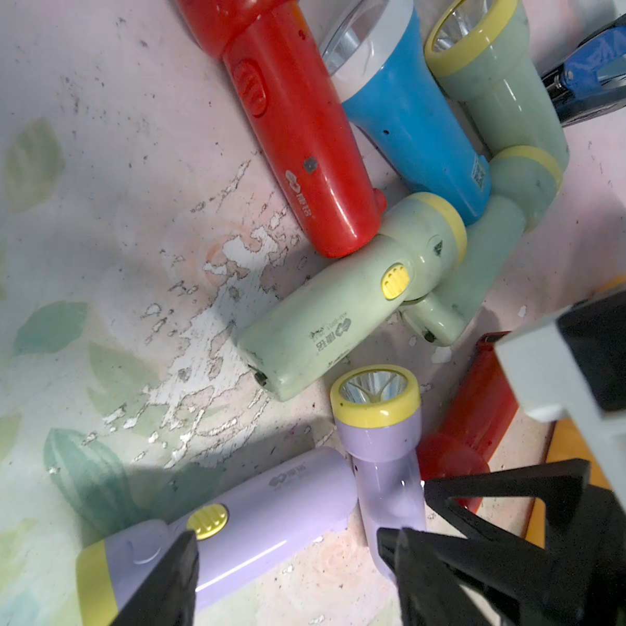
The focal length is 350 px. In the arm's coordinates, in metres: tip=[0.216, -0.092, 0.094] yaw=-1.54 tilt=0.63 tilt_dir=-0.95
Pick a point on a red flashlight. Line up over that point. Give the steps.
Red flashlight: at (254, 33)
Spot straight below the gripper: (205, 426)
Gap right in the image ≈ 0.013 m
Gap up in the image ≈ 0.144 m
Image right, in the arm's axes = (cos(yaw), sin(yaw)) = (cos(-1.54), sin(-1.54)) = (0.031, -1.000)
Image up, in the arm's axes = (-sin(yaw), cos(yaw)) = (1.000, 0.031)
Move = gap right × image right + gap up × image up = 0.013 × (0.031, -1.000) + 0.144 × (1.000, 0.031) = (0.144, -0.009) m
Goal = tip + move = (0.216, -0.092) + (0.144, -0.009) = (0.360, -0.101) m
Distance to move = √(0.144² + (-0.009)²) = 0.144 m
Lined up before moving (within 0.02 m)? 0.144 ≥ 0.02, so no
